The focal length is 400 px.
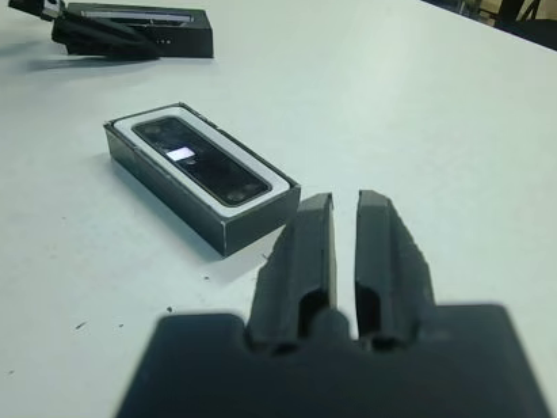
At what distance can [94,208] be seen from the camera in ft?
0.717

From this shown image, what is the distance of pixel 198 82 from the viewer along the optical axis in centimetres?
34.0

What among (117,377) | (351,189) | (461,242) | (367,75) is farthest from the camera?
(367,75)

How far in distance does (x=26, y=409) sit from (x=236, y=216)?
0.099 meters

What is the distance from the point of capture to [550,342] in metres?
0.167

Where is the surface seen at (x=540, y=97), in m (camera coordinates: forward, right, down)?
(0.384, 0.270, -0.117)

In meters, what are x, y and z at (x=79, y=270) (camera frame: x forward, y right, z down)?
(0.188, -0.085, 0.027)

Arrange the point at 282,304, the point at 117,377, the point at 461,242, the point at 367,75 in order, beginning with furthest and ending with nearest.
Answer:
the point at 367,75
the point at 461,242
the point at 117,377
the point at 282,304

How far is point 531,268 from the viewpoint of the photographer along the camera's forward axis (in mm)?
202

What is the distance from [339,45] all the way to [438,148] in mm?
206

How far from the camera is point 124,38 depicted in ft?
1.149

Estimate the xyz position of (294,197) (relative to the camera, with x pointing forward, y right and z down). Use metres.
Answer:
(0.211, 0.009, -0.006)

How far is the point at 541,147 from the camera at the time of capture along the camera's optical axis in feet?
1.002

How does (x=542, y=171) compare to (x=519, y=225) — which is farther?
(x=542, y=171)

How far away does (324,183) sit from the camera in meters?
0.248

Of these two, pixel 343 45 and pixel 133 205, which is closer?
pixel 133 205

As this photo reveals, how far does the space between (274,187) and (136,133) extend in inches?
3.31

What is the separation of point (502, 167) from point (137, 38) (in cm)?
30.7

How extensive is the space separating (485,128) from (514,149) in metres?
0.035

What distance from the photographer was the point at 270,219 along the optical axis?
8.13 inches

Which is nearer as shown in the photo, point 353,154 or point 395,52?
point 353,154

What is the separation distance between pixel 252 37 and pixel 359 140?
207 mm

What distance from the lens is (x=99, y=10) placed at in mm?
354
